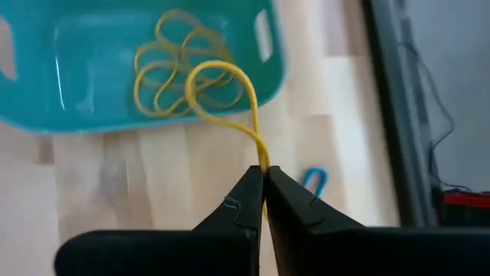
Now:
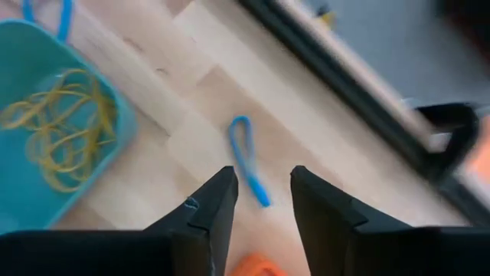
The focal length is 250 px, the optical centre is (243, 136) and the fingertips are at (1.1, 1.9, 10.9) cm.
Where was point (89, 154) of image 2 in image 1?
[183, 100]
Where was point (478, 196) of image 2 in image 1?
out of view
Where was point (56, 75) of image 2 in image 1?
[224, 21]
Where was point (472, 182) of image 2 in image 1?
out of view
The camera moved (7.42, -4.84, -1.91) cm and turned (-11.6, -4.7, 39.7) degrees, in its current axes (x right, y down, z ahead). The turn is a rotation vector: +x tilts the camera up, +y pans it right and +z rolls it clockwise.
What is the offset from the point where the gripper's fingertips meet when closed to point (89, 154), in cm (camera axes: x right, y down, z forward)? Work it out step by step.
In image 1: (183, 100)
Lens distortion: small
Without the rotation = (183, 100) rotated by (11.6, 4.7, -39.7) degrees = (175, 93)
Shift in x = 175 − 89 = 86 px
Pixels from centre = 175 − 243 = -68 px
Depth = (focal length × move right − pixels from centre × move ahead) / shift = (250 × 7.42 − (-68) × (-1.91)) / 86 = (1855 − 129.88) / 86 = 1725.12 / 86 = 20.1 cm
Right of the camera = (x − centre x) × depth / focal length = (89 − 243) × 20.1 / 250 = -12.4 cm
Down from the camera = (y − centre y) × depth / focal length = (154 − 136) × 20.1 / 250 = 1.4 cm
Offset = (right, down, depth) − fingertips = (-12.4, 1.4, 20.1) − (1.1, 1.9, 10.9) = (-13.5, -0.5, 9.2) cm
Is that point where the fingertips would close? no
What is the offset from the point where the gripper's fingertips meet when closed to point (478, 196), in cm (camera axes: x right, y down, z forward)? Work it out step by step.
In image 1: out of view, so can't triangulate
Depth ≈ 22.5 cm
Right of the camera ≈ 21.4 cm
Down from the camera ≈ 5.5 cm
Offset = (right, down, depth) − fingertips = (21.4, 5.5, 22.5) − (1.1, 1.9, 10.9) = (20.3, 3.6, 11.6) cm
Is that point where the fingertips would close? no
